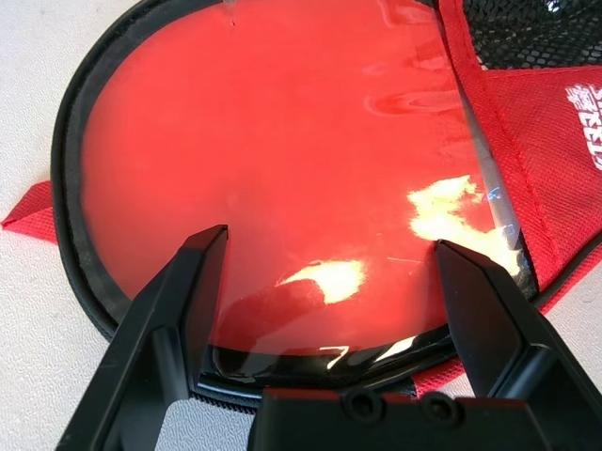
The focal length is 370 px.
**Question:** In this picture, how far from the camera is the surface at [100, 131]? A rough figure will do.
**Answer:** roughly 6 inches

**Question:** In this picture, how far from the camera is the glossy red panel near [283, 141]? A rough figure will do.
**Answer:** roughly 6 inches

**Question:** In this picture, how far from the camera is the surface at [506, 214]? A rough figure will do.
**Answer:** roughly 5 inches

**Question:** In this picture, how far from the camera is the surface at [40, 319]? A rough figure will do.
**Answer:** roughly 6 inches

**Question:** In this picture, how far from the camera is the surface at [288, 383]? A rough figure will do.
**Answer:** roughly 5 inches

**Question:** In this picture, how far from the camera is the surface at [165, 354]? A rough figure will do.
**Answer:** roughly 3 inches

